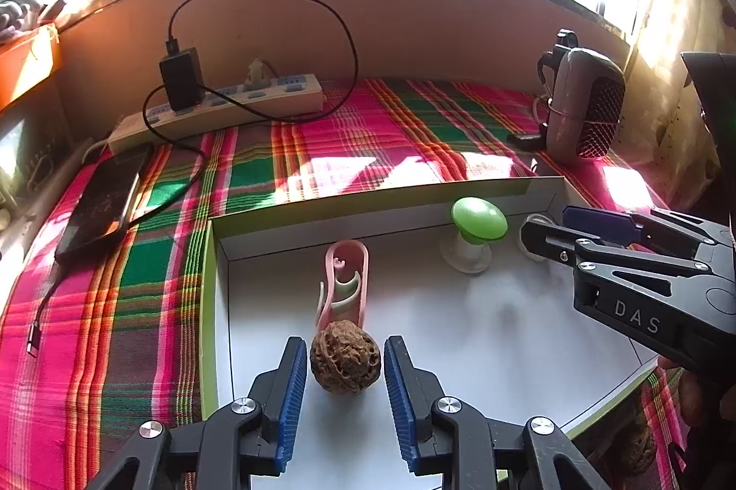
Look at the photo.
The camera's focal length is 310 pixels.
[request] As a diptych made by cutting this image in two, which panel omits the part of the shallow green-rimmed box located at (502, 337), left or right?
[reply] Left
[request] Dragging the shallow green-rimmed box located at (502, 337) to the left in the image: away from the centre or toward the centre?
[reply] Toward the centre
